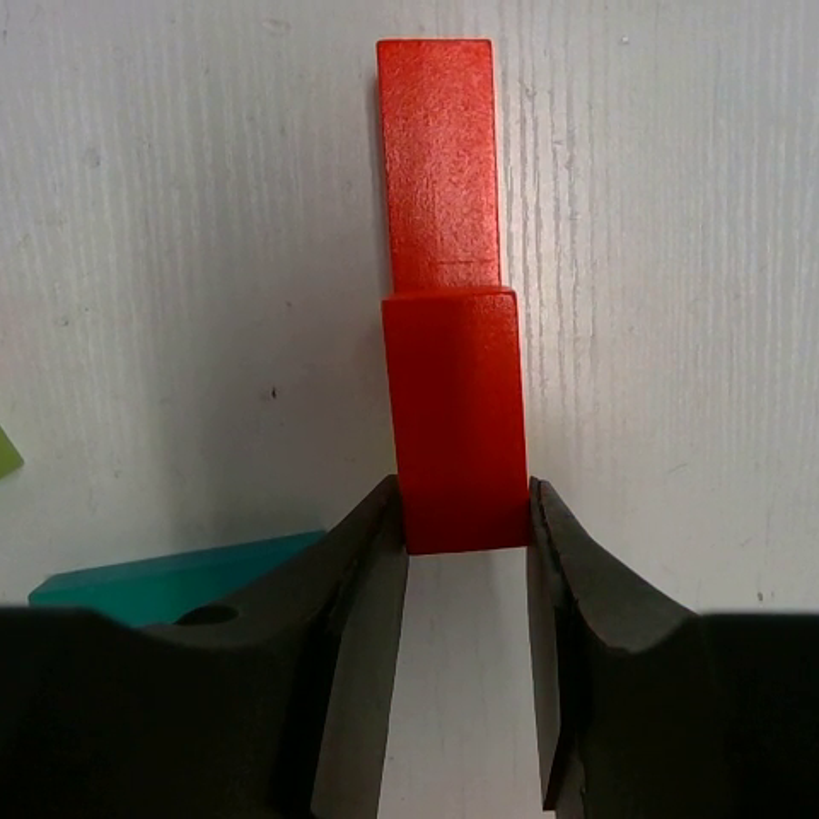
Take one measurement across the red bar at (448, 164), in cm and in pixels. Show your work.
Actual size ≈ 2.4 cm
Endpoints: (386, 167), (495, 162)
Size in pixels = sqrt((495 - 386)^2 + (167 - 162)^2) = 109 px
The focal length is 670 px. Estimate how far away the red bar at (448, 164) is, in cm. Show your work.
Depth = focal length * actual size / size in pixels = 670 * 2.4 / 109 = 14.8 cm
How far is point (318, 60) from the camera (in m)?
0.16
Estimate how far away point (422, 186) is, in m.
0.15
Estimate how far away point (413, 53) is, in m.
0.14
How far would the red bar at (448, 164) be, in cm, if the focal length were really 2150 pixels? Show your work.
Depth = focal length * actual size / size in pixels = 2150 * 2.4 / 109 = 47.3 cm
